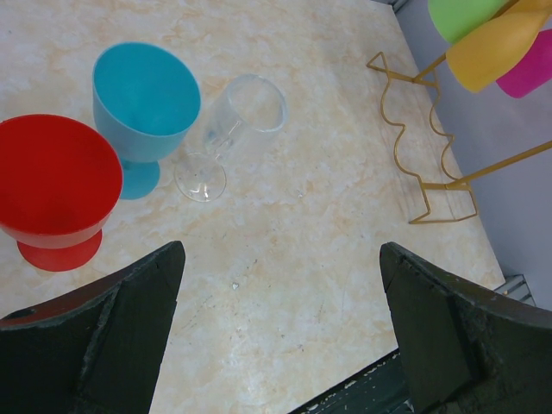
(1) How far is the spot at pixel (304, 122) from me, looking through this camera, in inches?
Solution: 22.1
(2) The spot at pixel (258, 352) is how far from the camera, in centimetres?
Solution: 40.9
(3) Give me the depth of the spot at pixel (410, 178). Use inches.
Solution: 25.8
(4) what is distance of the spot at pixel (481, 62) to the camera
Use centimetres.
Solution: 47.8
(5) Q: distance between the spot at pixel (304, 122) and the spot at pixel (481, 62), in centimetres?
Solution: 27.1
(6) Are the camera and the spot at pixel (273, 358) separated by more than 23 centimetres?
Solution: Yes
